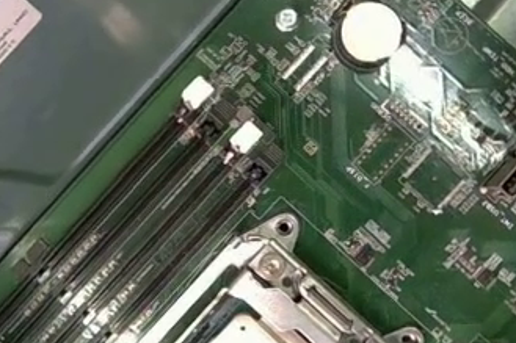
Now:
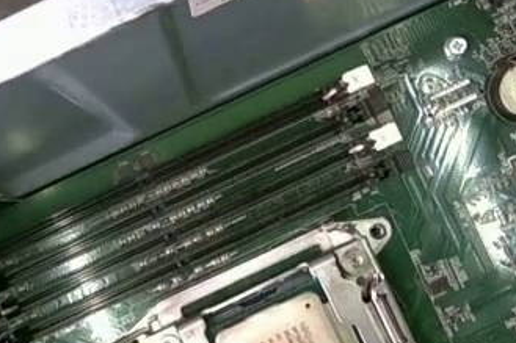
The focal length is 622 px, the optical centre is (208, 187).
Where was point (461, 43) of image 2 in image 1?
[290, 13]
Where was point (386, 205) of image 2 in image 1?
[283, 199]
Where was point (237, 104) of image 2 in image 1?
[100, 160]
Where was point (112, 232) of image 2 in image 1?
[32, 330]
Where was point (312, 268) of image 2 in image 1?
[233, 290]
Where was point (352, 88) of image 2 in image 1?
[196, 103]
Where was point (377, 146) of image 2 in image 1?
[242, 149]
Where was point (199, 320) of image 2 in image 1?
out of view
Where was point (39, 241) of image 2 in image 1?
out of view
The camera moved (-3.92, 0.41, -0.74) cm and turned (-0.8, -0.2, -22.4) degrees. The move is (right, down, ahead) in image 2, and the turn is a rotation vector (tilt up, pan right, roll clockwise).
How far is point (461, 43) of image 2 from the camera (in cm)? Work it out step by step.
In image 1: (290, 13)
Lens distortion: small
Corrected for the turn = (290, 13) rotated by (0.8, 0.2, 22.4) degrees = (355, 49)
Disparity in x = 355 - 461 = -106 px
Pixels from centre = 355 - 208 = 147 px
Depth = (focal length · move right - pixels from centre · move ahead) / disparity = (622 · (-3.92) - 147 · (-0.74)) / (-106) = (-2438.24 - (-108.78)) / (-106) = -2329.46 / (-106) = 22.0 cm
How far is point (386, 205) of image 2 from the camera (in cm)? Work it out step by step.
In image 1: (283, 199)
Lens distortion: small
Corrected for the turn = (283, 199) rotated by (0.8, 0.2, 22.4) degrees = (277, 219)
Disparity in x = 277 - 386 = -109 px
Pixels from centre = 277 - 208 = 69 px
Depth = (focal length · move right - pixels from centre · move ahead) / disparity = (622 · (-3.92) - 69 · (-0.74)) / (-109) = (-2438.24 - (-51.06)) / (-109) = -2387.18 / (-109) = 21.9 cm
